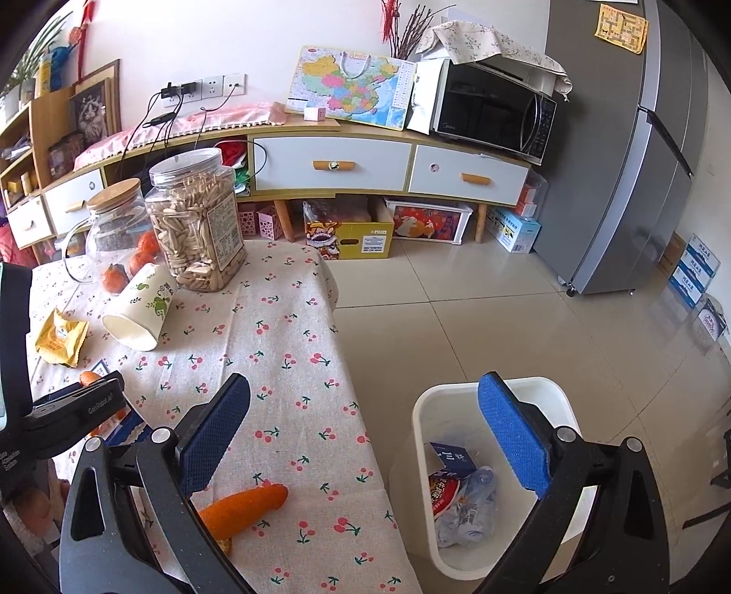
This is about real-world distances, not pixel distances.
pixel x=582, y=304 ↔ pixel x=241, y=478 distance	48 inches
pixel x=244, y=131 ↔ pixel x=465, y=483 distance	38 inches
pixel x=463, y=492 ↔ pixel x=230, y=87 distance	52 inches
